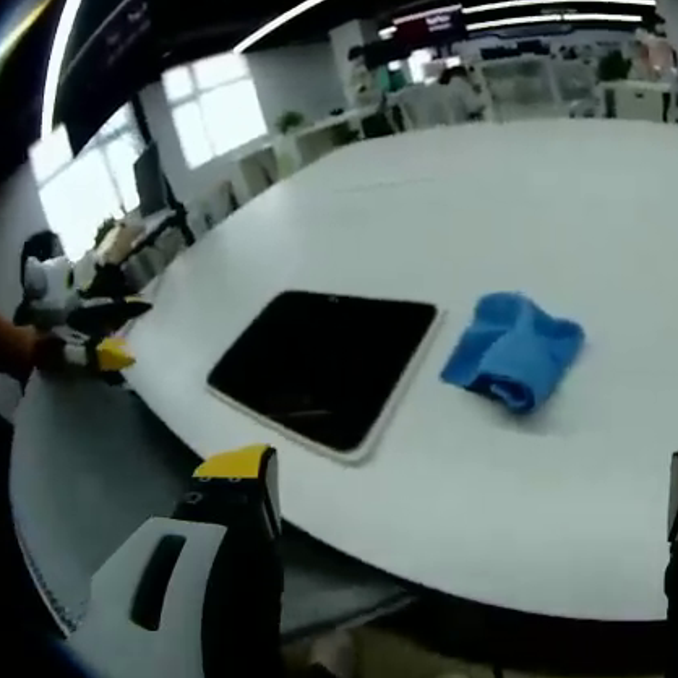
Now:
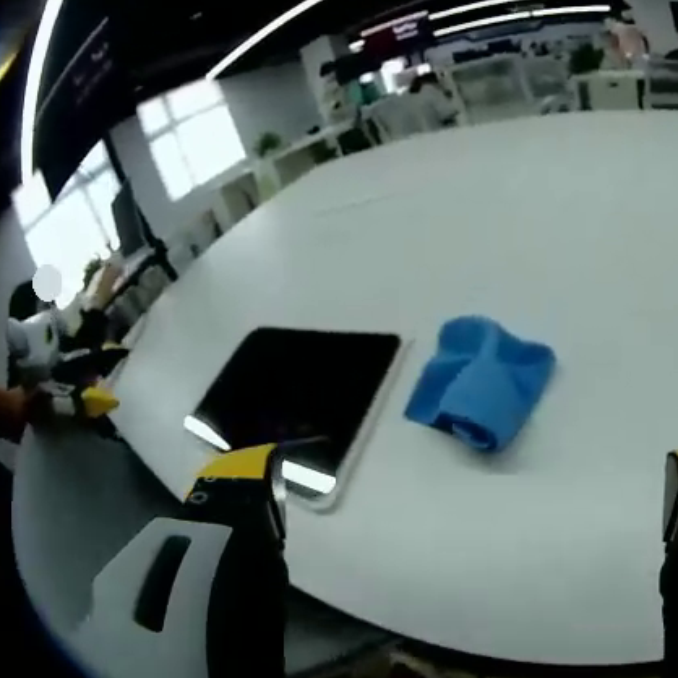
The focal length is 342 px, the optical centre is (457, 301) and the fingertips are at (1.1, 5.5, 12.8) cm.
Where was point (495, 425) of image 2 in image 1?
[533, 386]
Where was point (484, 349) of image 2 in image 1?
[519, 322]
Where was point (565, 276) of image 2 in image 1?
[592, 267]
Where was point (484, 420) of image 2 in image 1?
[524, 380]
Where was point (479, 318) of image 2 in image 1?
[514, 295]
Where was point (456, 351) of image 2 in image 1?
[492, 322]
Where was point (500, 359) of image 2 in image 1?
[534, 331]
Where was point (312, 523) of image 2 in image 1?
[339, 474]
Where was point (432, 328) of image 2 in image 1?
[467, 302]
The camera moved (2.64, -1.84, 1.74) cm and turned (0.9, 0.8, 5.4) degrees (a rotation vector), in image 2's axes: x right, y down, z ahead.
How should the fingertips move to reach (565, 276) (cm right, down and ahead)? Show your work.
Match in image 1: (592, 267)
Lens distortion: too large to triangulate
Estimated depth: about 31.1 cm
Right of the camera: about 10.1 cm
Down from the camera: about -2.3 cm
From the fingertips = (right, down, depth) - fingertips = (10.1, -2.3, 31.1) - (1.1, 5.5, 12.8) = (9.0, -7.8, 18.3) cm
Is that point where the fingertips would close? no
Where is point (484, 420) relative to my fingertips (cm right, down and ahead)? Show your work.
Match in image 1: (524, 380)
Lens distortion: small
Corrected for the turn = (524, 380) rotated by (-0.9, -0.8, -5.4) degrees = (527, 379)
Disparity in x = 527 - 484 = 43 px
Pixels from centre = 527 - 457 = 70 px
Depth = (focal length * move right - pixels from centre * move ahead) / disparity = (342 * 2.64 - 70 * 1.74) / 43 = (902.88 - 121.8) / 43 = 781.08 / 43 = 18.2 cm
Right of the camera: about 1.5 cm
Down from the camera: about 6.7 cm
From the fingertips = (right, down, depth) - fingertips = (1.5, 6.7, 18.2) - (1.1, 5.5, 12.8) = (0.4, 1.2, 5.4) cm
Is that point where the fingertips would close? no
